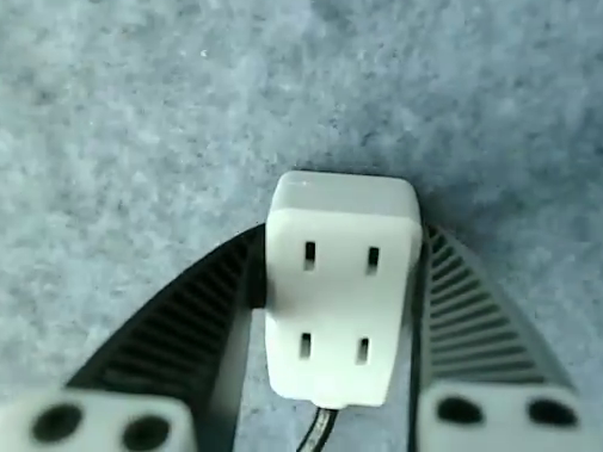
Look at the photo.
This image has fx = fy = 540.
How wide is the white outlet block at (x=339, y=297), for grasping purposes, in millimetres? Digits only.
28
